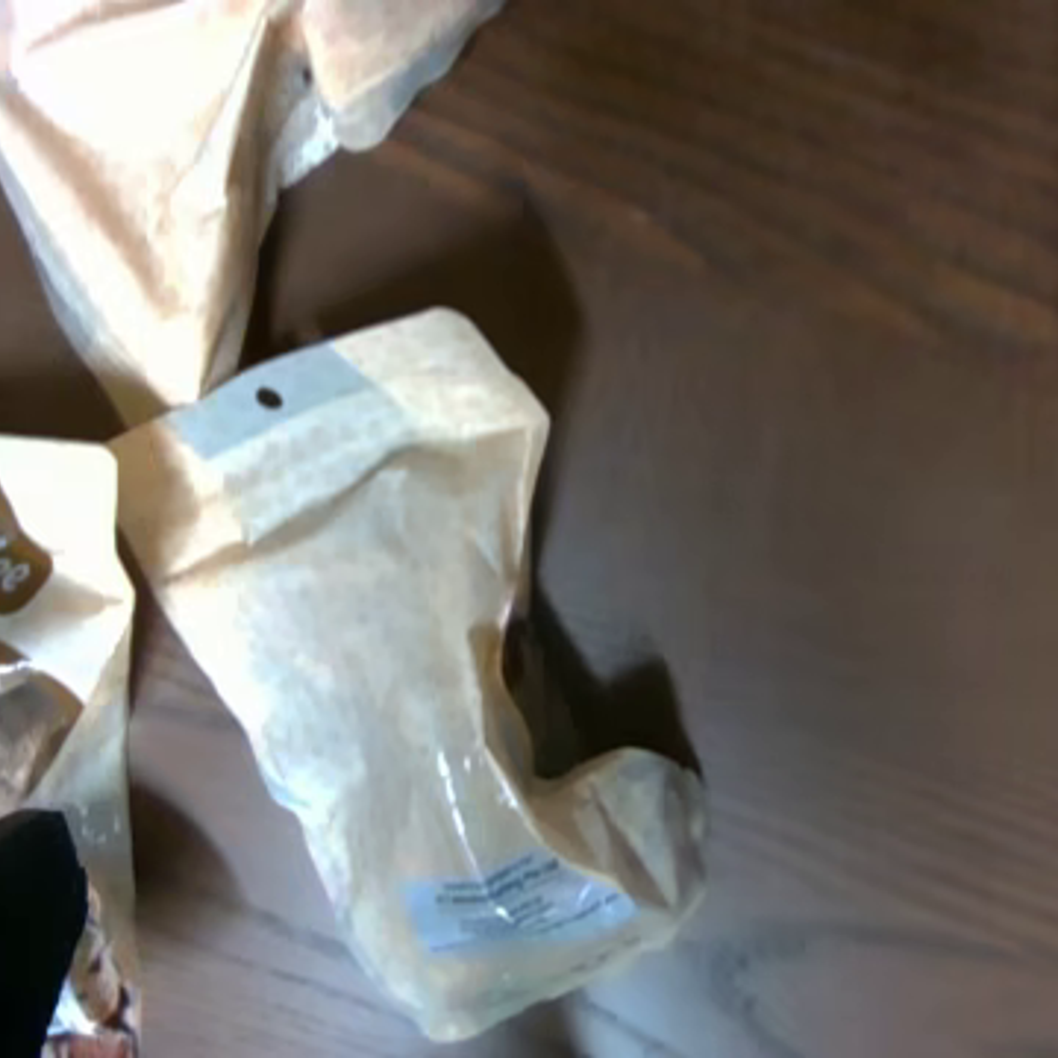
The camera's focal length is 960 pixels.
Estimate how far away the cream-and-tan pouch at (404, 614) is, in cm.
28.5
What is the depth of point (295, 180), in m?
0.296
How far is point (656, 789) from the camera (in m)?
0.278
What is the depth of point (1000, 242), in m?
0.286
